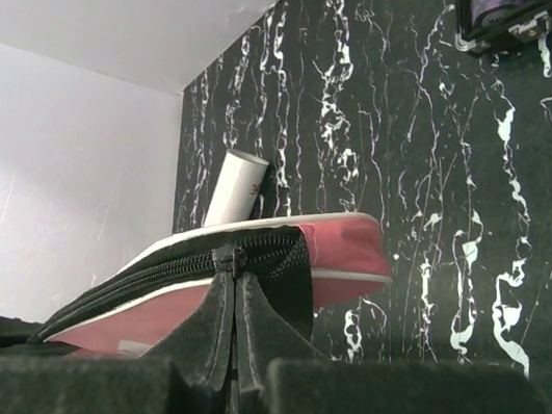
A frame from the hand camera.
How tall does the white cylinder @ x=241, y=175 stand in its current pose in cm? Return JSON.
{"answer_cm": 6.4}
